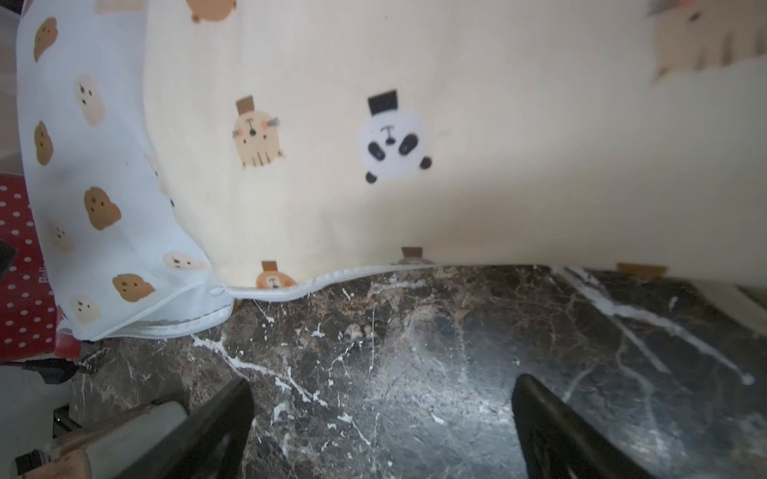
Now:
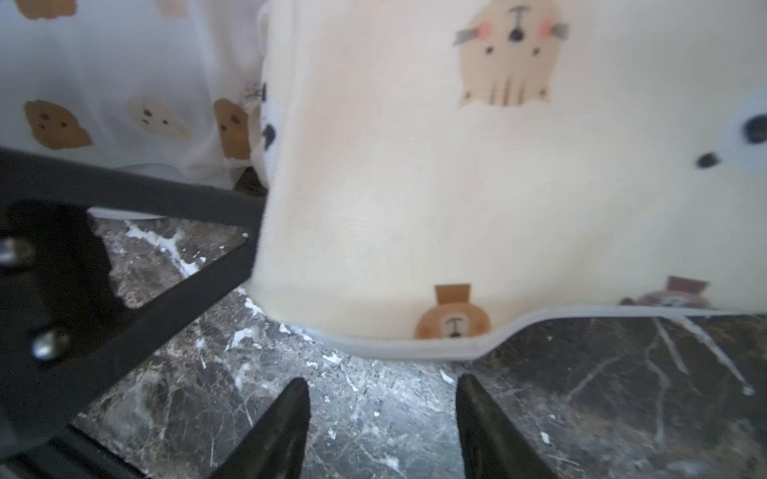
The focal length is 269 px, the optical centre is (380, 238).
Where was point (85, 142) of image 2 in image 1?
[151, 290]
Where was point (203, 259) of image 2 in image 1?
[241, 352]
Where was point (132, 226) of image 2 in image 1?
[195, 338]
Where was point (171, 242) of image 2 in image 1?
[220, 343]
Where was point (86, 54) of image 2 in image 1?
[134, 238]
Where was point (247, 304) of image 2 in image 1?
[277, 383]
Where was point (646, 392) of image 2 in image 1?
[630, 401]
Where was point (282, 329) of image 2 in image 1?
[303, 400]
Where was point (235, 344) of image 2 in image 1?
[276, 418]
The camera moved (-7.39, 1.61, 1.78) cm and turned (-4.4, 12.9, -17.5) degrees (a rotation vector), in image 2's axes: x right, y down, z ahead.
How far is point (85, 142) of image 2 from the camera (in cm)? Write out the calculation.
Match in image 1: (151, 290)
Lens distortion: small
Corrected for the turn = (151, 290) rotated by (4.4, -12.9, 17.5) degrees = (17, 179)
Disparity in x = 17 - 85 = -68 px
Pixels from centre = 17 - 380 = -363 px
Depth = (focal length × move right - pixels from centre × move ahead) / disparity = (269 × (-7.39) - (-363) × 1.78) / (-68) = (-1987.91 - (-646.14)) / (-68) = -1341.77 / (-68) = 19.7 cm
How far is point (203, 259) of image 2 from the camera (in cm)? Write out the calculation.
Match in image 1: (241, 352)
Lens distortion: small, but non-square pixels can throw off triangulation
Depth ≈ 21.3 cm
